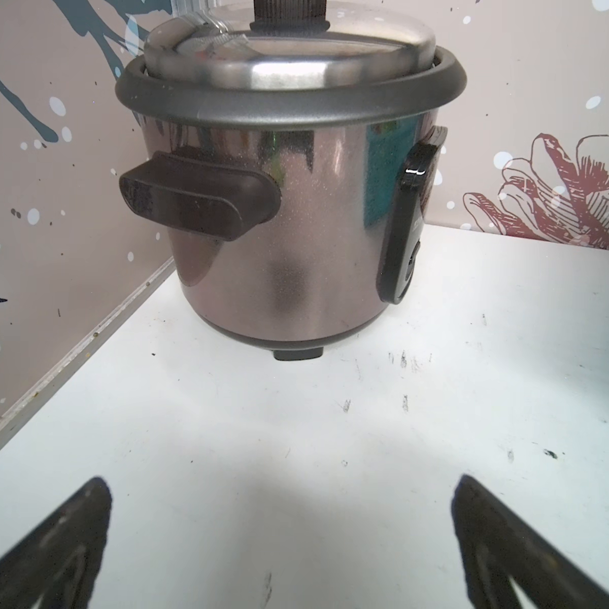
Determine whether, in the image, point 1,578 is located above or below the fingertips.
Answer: Below
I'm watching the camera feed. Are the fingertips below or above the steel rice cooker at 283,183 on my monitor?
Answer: Below
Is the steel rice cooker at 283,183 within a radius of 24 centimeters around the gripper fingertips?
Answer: Yes
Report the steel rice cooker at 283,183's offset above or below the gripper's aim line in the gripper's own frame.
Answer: 5.9 centimeters up
